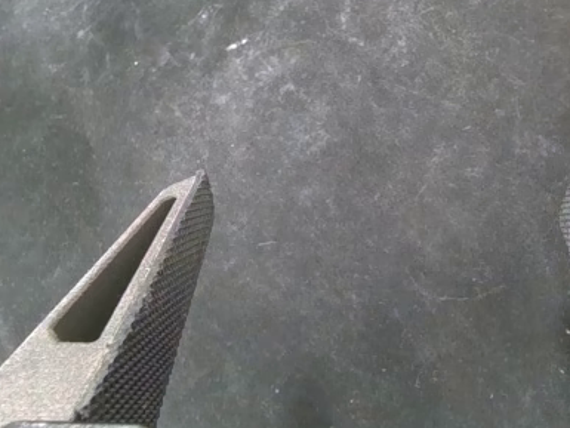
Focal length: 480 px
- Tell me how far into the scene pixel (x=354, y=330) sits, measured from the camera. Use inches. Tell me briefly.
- Depth: 7.2 in.
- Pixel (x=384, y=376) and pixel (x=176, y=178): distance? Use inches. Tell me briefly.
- Roughly 5.1 in in a straight line.
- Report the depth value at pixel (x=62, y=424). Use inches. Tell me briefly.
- Roughly 2.9 in.
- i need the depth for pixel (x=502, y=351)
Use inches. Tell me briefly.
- Roughly 6.2 in.
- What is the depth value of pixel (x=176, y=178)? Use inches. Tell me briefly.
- Looks like 9.2 in.
